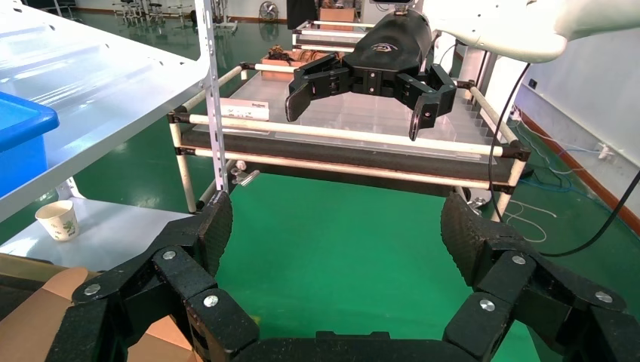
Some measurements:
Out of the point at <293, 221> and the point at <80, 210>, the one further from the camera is the point at <80, 210>.
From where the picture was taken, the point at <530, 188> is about 223.7cm away.
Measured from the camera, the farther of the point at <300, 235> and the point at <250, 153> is the point at <250, 153>.
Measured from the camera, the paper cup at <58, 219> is 72.4cm away.
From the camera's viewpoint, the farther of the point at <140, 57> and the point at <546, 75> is the point at <546, 75>.
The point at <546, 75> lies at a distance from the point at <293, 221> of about 319.1cm.
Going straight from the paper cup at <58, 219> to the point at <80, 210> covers 12.6cm.
